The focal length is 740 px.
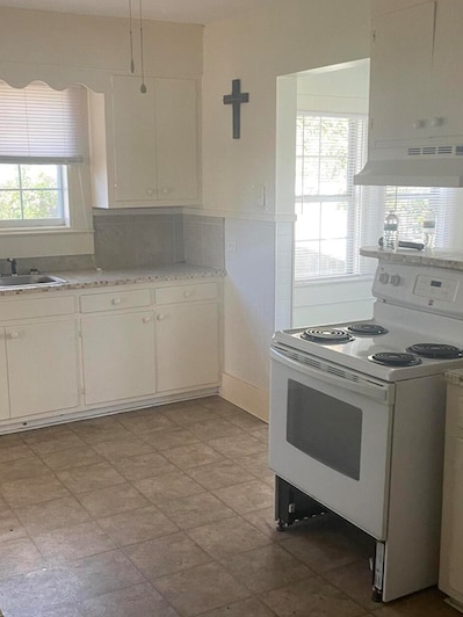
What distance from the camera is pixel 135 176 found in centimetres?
493

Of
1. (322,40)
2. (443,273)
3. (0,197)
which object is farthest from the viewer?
(0,197)

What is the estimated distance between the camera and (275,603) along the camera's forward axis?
8.88 feet

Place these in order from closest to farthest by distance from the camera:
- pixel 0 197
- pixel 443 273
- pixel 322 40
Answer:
pixel 443 273 < pixel 322 40 < pixel 0 197

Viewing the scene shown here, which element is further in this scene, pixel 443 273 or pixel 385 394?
pixel 443 273

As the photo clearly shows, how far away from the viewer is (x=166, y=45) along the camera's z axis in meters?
4.89

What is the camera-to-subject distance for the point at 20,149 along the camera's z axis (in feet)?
15.7

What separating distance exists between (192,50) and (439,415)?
3.27 metres

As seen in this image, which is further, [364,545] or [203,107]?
[203,107]

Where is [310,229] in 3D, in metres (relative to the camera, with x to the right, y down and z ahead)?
(0.59, -0.59, 5.52)

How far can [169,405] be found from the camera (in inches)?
198

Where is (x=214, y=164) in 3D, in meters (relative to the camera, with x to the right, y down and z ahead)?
(-0.12, -0.97, 5.01)

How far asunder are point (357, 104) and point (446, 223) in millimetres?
1222

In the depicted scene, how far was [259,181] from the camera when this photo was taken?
4544mm

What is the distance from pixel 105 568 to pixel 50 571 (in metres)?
0.22

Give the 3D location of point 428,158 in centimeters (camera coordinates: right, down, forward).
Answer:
(80, -61, 304)

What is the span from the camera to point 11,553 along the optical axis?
10.1 ft

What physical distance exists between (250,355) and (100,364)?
3.18ft

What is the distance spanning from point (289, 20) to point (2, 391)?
8.85 ft

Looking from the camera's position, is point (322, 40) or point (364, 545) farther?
point (322, 40)

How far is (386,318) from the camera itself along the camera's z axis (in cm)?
340

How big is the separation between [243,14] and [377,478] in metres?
3.08

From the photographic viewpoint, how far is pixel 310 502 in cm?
332
